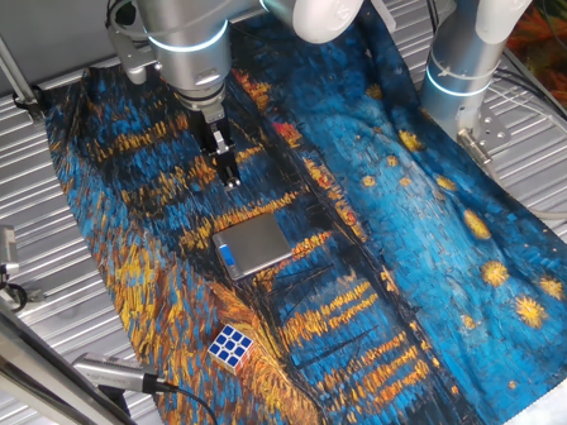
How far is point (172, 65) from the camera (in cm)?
71.5
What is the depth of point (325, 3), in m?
0.619
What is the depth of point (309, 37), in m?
0.652
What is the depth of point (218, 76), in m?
0.750
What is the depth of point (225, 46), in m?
0.731
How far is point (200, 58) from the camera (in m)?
0.709
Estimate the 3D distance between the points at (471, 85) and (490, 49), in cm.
8.4
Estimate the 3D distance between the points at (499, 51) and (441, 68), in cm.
10.3
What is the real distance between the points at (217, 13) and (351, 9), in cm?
15.5
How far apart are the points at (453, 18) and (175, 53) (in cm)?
50.6
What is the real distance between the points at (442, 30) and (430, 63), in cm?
7.8
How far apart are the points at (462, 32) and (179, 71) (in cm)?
50.4
